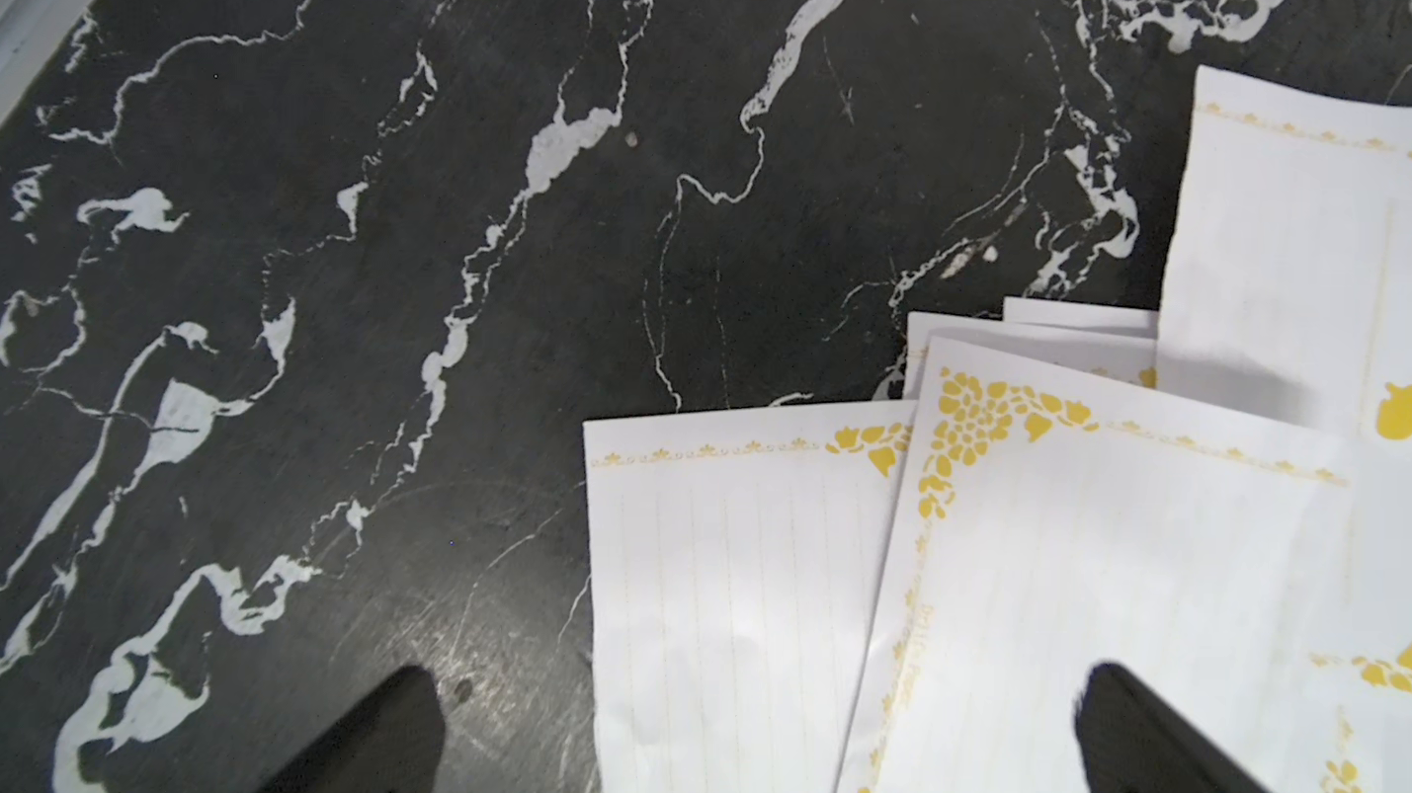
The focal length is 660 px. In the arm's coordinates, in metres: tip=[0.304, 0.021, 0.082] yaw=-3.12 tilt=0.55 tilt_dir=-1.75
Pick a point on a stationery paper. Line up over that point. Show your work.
Stationery paper: at (739, 503)
Where the gripper would land: (728, 563)
Error right in the image ≈ 0.002 m
Error up in the image ≈ 0.014 m
Image right, in the arm's axes = (cos(yaw), sin(yaw)) = (cos(-3.12), sin(-3.12)) = (-1.000, -0.022)
Image up, in the arm's axes = (-sin(yaw), cos(yaw)) = (0.022, -1.000)
Move = error right · image right + error up · image up = 0.002 · (-1.000, -0.022) + 0.014 · (0.022, -1.000) = (-0.002, -0.014) m
Goal = tip + move = (0.304, 0.021) + (-0.002, -0.014) = (0.302, 0.007) m
Distance to move = √((-0.002)² + (-0.014)²) = 0.014 m
Lined up already (within 0.02 m)? 0.014 < 0.02, so yes
